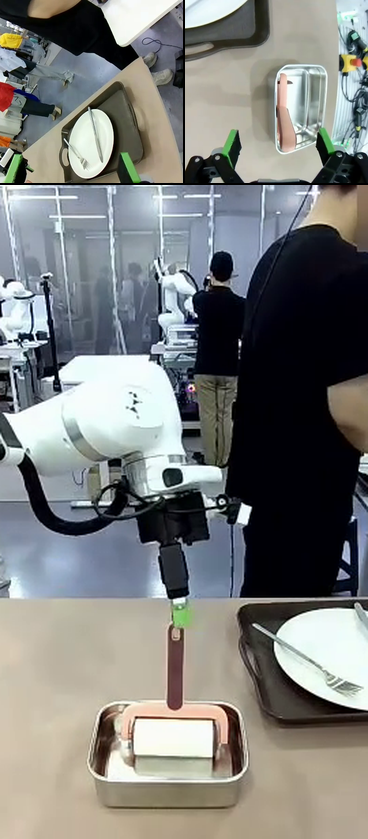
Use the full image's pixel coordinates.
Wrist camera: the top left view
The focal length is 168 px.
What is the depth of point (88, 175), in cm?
56.8
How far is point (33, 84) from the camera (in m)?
4.46
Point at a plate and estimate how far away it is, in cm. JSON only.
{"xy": [90, 141], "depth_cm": 62.2}
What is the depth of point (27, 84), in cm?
447.5
